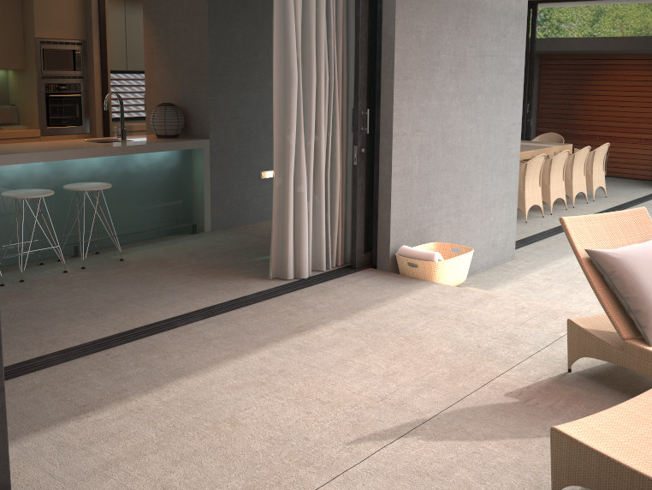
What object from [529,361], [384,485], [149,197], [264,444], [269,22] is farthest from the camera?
[269,22]

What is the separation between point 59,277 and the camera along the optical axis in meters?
5.76

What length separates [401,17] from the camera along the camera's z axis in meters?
5.68

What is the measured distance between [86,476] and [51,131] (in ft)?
19.5

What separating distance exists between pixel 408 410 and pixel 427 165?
303 centimetres

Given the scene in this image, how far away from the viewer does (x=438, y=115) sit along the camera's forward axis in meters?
6.27

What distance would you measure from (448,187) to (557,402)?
3112 millimetres

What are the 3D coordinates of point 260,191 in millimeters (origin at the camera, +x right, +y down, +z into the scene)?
(-679, -559, 7857)

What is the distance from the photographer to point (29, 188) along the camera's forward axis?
6123 mm

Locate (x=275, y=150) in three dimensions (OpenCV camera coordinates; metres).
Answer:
(-0.38, -0.70, 5.56)

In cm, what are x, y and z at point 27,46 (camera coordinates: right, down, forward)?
(-316, -210, 799)

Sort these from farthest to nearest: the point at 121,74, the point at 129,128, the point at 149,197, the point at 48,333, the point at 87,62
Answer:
the point at 121,74 > the point at 129,128 > the point at 87,62 > the point at 149,197 > the point at 48,333

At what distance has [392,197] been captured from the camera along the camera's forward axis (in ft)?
19.5

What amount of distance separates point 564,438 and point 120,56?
7.58 meters

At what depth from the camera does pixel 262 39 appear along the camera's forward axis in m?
7.53

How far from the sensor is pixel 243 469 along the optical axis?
10.2 ft

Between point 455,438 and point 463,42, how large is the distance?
4030mm

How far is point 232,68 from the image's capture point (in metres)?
7.30

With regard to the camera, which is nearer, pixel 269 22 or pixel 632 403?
pixel 632 403

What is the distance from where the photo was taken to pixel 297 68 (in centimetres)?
547

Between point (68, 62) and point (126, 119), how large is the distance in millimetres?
1590

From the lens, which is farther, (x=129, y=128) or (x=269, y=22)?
(x=129, y=128)
